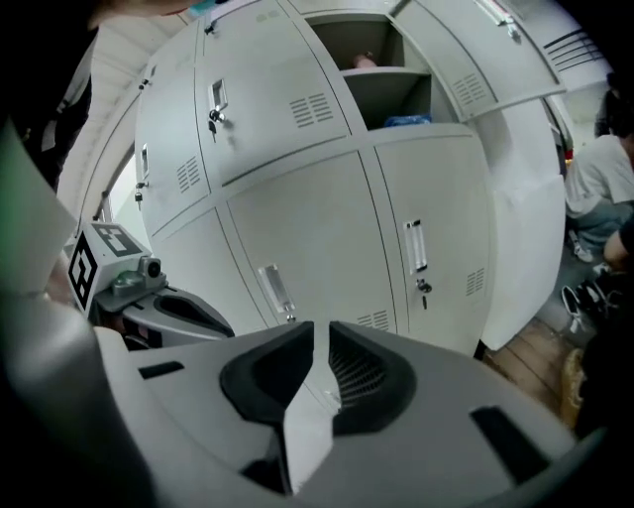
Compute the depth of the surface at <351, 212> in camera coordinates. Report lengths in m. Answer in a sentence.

In this image, the depth of the surface at <351, 212> is roughly 0.254 metres.

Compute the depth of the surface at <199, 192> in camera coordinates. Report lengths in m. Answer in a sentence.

In this image, the depth of the surface at <199, 192> is roughly 0.255 metres.

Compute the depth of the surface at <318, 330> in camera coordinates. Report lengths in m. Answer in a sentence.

In this image, the depth of the surface at <318, 330> is roughly 0.317 metres.

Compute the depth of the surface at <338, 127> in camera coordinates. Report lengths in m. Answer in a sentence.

In this image, the depth of the surface at <338, 127> is roughly 0.219 metres.

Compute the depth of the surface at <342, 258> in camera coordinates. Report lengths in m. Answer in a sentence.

In this image, the depth of the surface at <342, 258> is roughly 0.275 metres.

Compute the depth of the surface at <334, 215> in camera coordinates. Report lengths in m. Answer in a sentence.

In this image, the depth of the surface at <334, 215> is roughly 0.257 metres.

